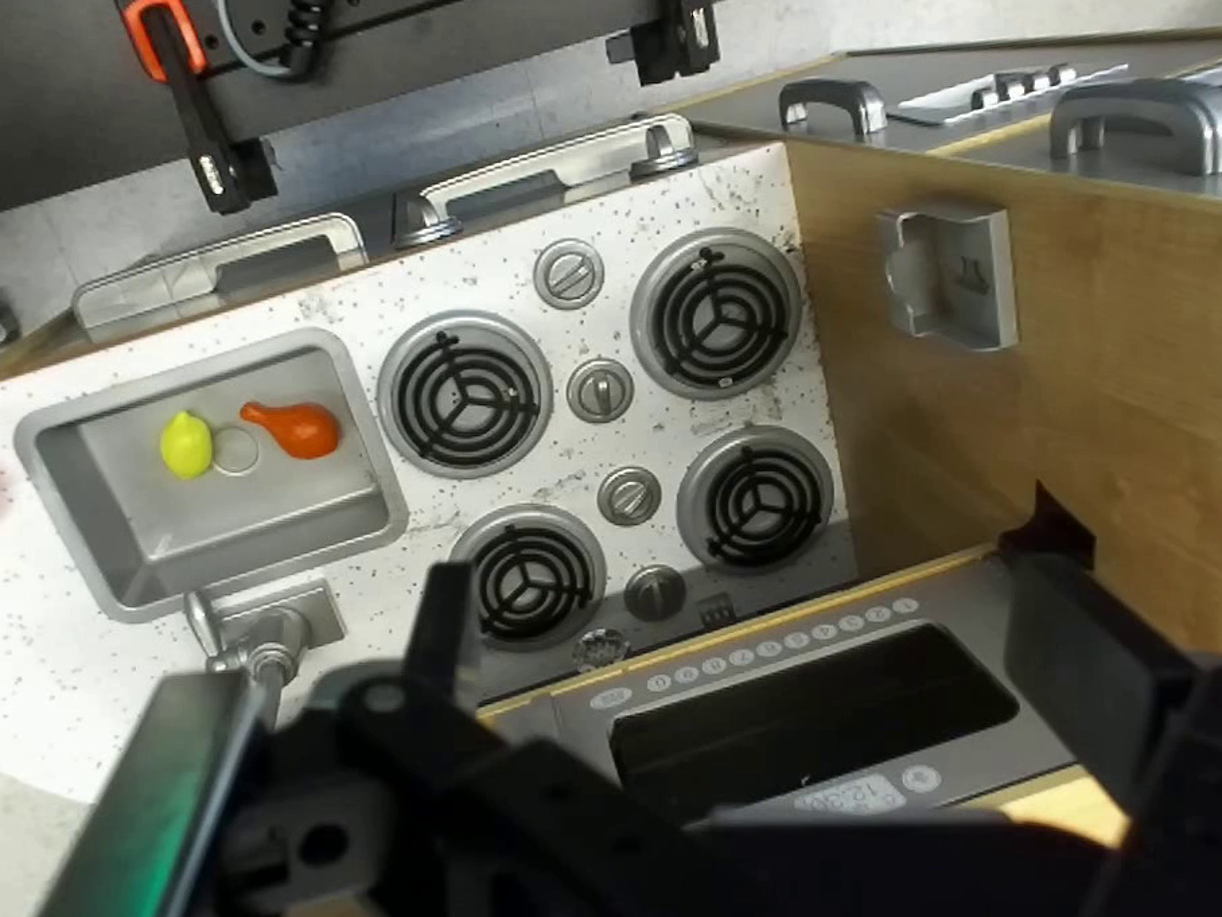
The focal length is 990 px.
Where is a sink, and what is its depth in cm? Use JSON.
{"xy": [248, 506], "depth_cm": 82.0}
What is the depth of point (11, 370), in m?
0.719
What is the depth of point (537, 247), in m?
0.739
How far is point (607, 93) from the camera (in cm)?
120.0
